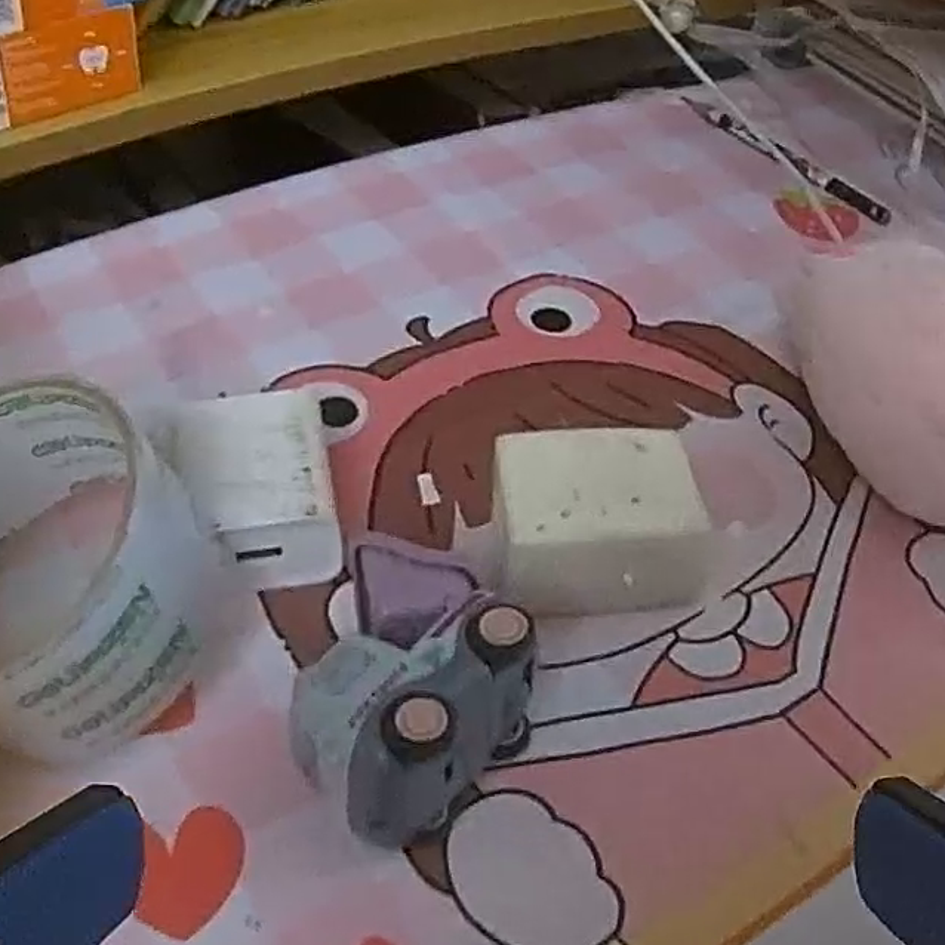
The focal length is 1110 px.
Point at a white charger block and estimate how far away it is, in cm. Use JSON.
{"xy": [261, 482], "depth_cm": 28.3}
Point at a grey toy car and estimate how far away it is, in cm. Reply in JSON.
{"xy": [424, 733], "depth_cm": 21.5}
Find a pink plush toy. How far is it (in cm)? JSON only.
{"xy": [935, 375], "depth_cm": 28.2}
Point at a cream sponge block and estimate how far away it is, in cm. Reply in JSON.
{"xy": [599, 516], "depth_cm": 27.7}
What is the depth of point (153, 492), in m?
0.230
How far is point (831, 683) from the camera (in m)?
0.282
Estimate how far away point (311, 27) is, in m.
0.458
